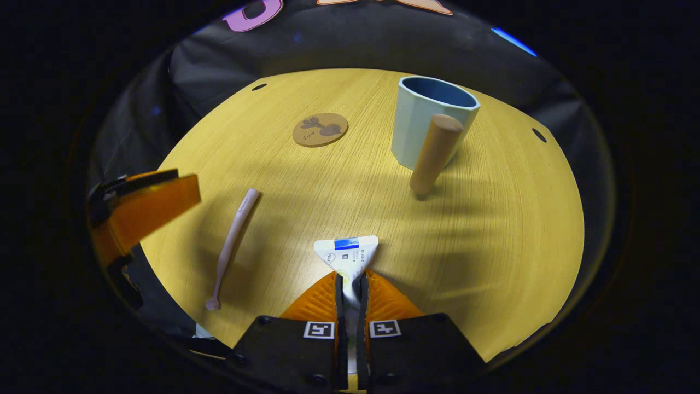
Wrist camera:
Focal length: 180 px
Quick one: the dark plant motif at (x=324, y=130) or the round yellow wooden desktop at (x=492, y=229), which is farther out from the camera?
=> the dark plant motif
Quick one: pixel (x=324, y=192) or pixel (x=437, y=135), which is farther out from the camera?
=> pixel (x=324, y=192)
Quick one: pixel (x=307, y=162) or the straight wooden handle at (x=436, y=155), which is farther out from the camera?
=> pixel (x=307, y=162)
